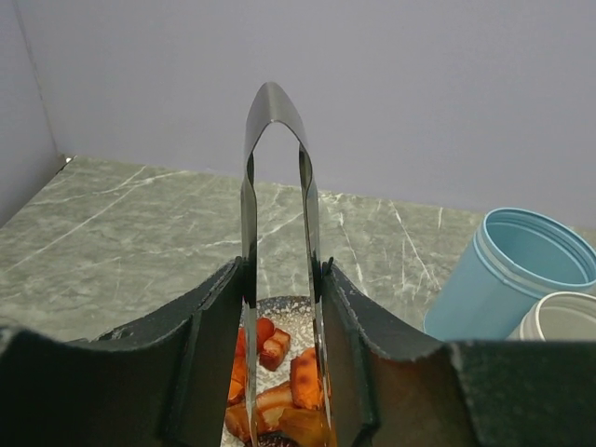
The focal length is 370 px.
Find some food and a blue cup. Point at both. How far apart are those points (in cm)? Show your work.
Food: pixel (276, 346), depth: about 35.2 cm
Blue cup: pixel (522, 256), depth: about 39.6 cm
Offset in the image plane: about 28.1 cm
Depth offset = 39.6 - 35.2 = 4.4 cm
Distance = sqrt(offset in the image plane^2 + depth offset^2) = sqrt(28.1^2 + 4.4^2) = 28.4 cm
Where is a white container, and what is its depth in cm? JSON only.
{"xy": [563, 316], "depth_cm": 30.0}
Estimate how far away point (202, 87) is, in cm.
53.5
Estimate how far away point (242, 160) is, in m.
0.60
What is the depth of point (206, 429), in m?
0.09
